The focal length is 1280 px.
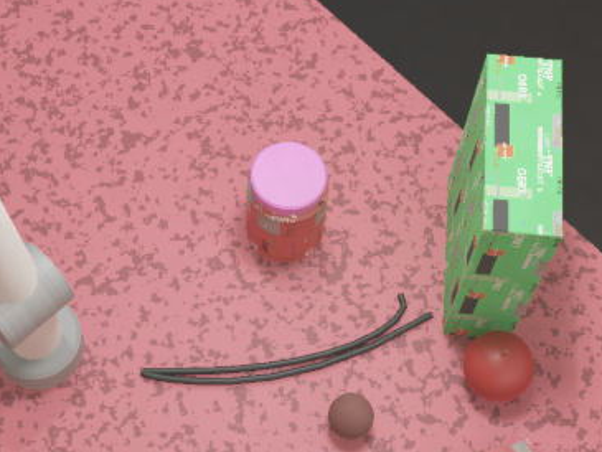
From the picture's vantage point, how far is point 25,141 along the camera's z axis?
4.040 feet

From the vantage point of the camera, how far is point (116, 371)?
113.5cm

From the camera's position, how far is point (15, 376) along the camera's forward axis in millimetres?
1098

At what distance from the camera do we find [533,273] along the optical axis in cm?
102.9

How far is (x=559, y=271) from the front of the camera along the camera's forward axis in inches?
47.08

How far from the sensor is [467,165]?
1095 mm

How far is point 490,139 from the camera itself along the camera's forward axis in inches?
39.39

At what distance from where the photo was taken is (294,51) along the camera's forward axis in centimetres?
128.9
